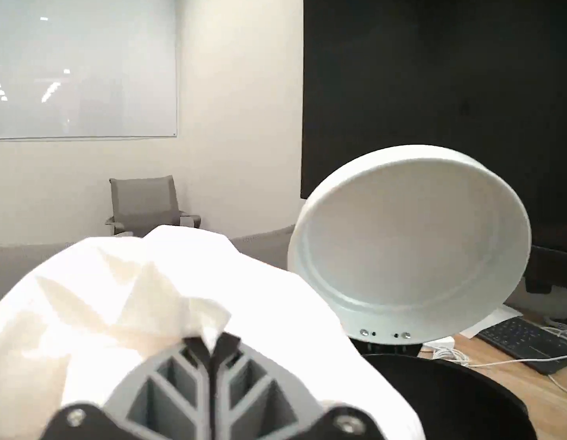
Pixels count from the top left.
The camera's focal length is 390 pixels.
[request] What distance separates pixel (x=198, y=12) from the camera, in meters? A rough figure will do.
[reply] 2.20
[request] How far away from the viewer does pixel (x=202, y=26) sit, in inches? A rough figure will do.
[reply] 86
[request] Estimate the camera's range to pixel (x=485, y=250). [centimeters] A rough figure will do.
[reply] 31
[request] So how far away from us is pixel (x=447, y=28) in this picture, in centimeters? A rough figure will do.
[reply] 99
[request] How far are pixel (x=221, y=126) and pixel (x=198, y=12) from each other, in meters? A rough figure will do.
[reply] 0.74
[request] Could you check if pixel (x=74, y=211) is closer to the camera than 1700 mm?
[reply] No.
